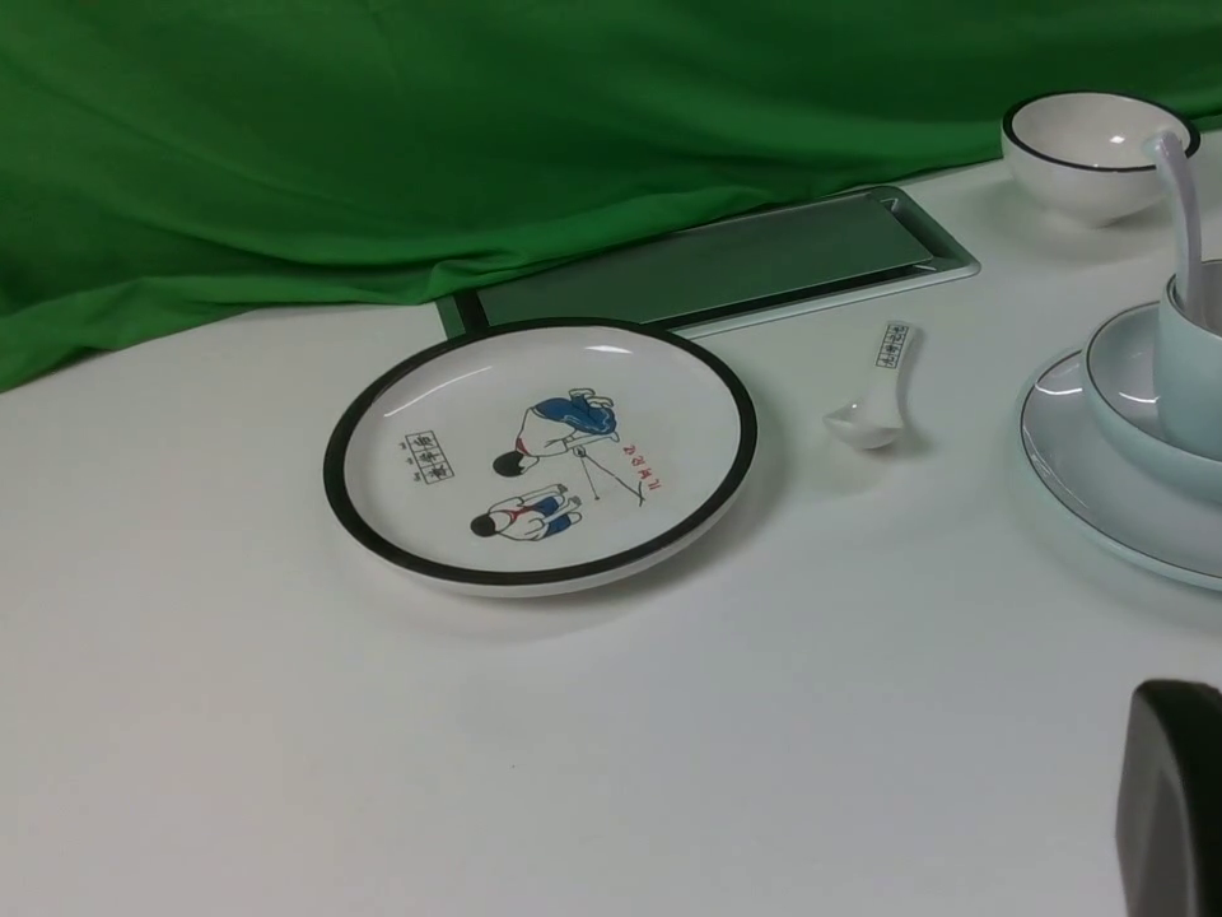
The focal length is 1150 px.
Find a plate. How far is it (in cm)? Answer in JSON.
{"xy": [542, 450], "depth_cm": 53.4}
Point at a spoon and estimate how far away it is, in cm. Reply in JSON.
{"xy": [864, 424], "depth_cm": 51.6}
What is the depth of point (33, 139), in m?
0.56
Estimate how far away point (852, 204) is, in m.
0.73
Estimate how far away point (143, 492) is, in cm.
52.4
